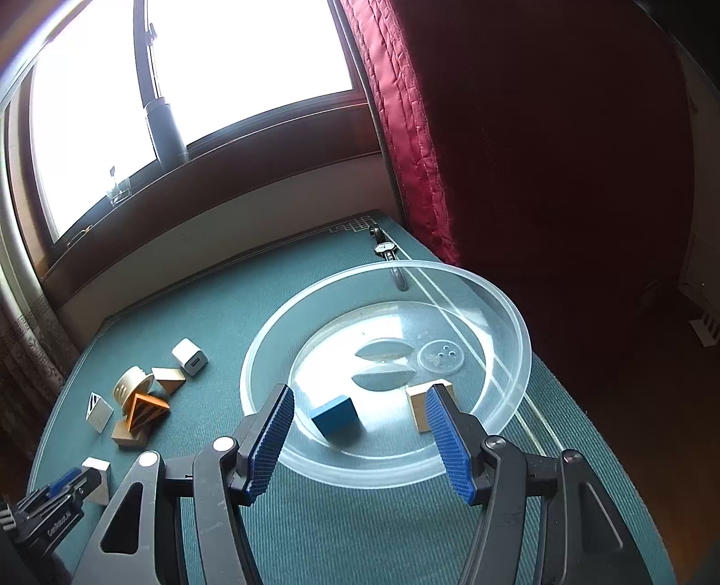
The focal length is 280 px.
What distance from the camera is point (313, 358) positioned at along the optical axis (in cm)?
25.3

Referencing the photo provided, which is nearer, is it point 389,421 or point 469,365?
point 389,421

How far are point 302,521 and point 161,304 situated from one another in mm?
511

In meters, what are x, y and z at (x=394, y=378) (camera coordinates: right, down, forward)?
(0.026, 0.049, 0.214)

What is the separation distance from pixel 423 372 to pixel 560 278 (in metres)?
0.343

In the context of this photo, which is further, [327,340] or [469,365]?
[327,340]

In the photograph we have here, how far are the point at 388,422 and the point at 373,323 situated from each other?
112mm

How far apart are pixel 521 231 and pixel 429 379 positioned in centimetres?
26.2

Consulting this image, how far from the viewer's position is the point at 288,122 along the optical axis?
0.413 meters

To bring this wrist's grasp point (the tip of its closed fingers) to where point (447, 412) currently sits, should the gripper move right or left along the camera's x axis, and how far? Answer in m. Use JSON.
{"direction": "right", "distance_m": 0.030}

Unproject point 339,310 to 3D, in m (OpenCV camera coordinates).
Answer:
(-0.024, -0.006, 0.295)

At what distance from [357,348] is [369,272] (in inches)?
3.58

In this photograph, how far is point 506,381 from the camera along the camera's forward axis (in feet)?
0.569

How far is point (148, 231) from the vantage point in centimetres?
44.6

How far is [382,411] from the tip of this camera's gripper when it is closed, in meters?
0.074

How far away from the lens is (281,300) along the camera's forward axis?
35.4 cm

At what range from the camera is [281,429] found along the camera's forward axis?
9.6cm

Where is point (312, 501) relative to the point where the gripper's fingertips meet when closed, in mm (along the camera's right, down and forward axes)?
(-33, 83, 19)

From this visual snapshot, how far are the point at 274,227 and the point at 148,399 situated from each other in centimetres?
41.8

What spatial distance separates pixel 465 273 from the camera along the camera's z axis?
24.6cm

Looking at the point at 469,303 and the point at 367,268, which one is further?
the point at 367,268

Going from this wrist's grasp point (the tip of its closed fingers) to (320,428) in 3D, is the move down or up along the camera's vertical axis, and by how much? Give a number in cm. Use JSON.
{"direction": "down", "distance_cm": 4.0}

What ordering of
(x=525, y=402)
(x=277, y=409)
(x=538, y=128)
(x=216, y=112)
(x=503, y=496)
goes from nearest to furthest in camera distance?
1. (x=503, y=496)
2. (x=277, y=409)
3. (x=525, y=402)
4. (x=538, y=128)
5. (x=216, y=112)

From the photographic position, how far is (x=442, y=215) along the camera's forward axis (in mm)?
329

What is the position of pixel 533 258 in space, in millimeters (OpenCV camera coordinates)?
(253, -85, 346)

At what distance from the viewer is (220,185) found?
447 millimetres

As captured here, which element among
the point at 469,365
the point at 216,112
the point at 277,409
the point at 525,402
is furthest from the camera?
the point at 216,112
